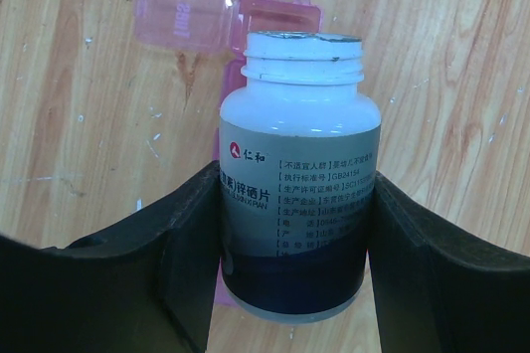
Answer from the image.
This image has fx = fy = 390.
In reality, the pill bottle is 4.5 centimeters wide.
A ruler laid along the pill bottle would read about 8.5 centimeters.
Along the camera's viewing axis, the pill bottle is 10.1 centimeters out.
